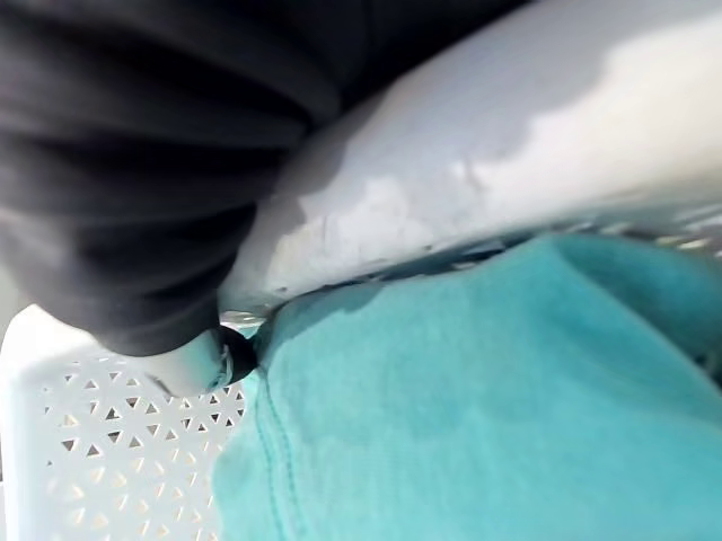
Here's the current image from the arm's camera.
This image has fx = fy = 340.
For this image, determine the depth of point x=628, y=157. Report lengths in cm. 4.7 cm.
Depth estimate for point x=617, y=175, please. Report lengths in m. 0.049 m.
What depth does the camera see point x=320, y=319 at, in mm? 88 mm.
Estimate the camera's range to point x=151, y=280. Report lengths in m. 0.061 m.
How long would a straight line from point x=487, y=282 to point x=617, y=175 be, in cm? 2.7 cm.
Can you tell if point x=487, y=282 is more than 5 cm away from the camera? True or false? True.
